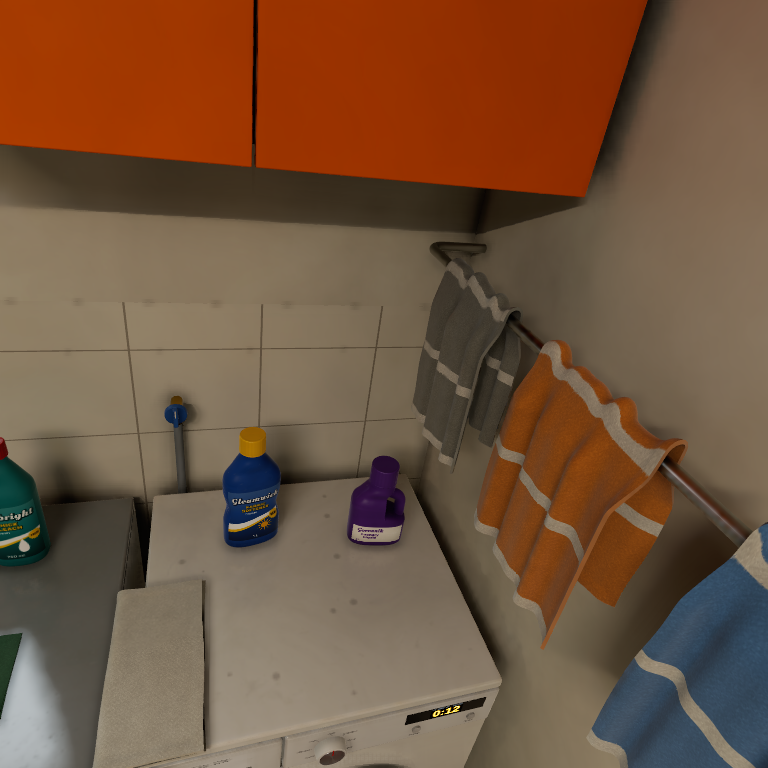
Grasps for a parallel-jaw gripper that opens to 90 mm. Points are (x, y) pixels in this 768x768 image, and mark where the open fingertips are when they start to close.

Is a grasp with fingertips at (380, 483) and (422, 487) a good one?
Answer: No

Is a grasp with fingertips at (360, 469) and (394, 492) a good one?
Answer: Yes

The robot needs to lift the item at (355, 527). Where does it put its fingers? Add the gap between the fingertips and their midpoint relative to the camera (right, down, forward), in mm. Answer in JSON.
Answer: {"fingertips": [[361, 475], [405, 482]], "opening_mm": 89, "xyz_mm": [-1, 193, 1094]}

